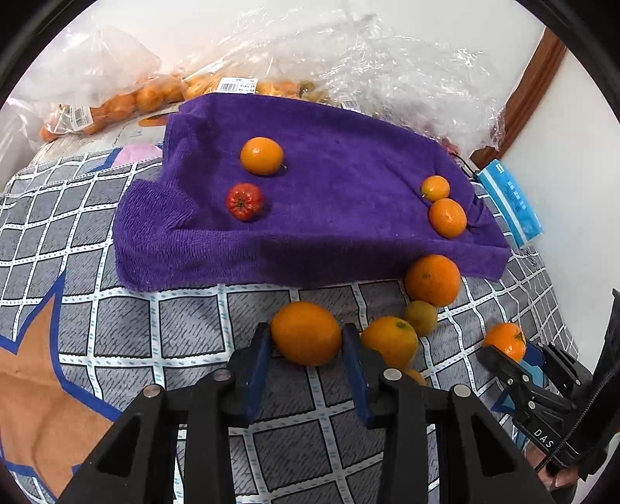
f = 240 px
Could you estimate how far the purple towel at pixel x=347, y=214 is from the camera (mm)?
187 mm.
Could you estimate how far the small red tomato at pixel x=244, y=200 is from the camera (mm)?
141 mm.
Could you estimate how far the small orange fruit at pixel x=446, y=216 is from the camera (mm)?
196 mm.
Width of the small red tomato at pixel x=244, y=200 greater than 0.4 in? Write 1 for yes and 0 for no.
1
